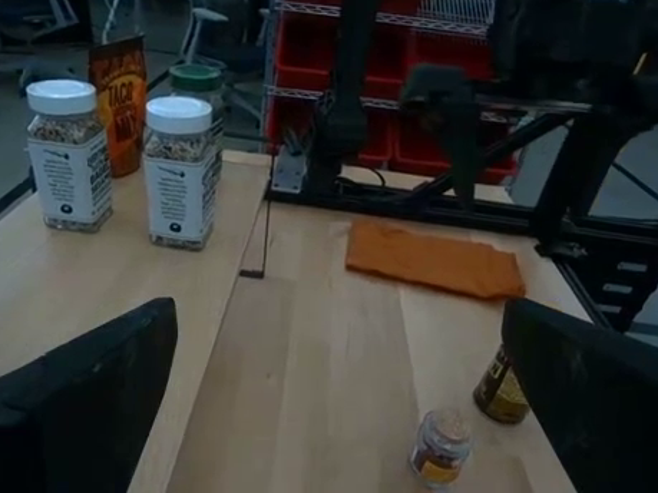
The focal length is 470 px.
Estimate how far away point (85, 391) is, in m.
0.069
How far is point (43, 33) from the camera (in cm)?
328.3
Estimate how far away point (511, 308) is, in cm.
10.6
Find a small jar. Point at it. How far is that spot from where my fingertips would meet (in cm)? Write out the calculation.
Where the fingertips would meet: pixel (344, 320), depth ≈ 11.0 cm
Small jar: pixel (439, 455), depth ≈ 35.7 cm
Ahead = object depth - fingertip depth = 35.7 - 11.0 = 24.7 cm
Right of the fingertips ≈ 9.7 cm
Down from the fingertips ≈ 14.8 cm
Total distance = √(ahead² + right² + down²) = √(24.7² + 9.7² + 14.8²) = 30.4 cm
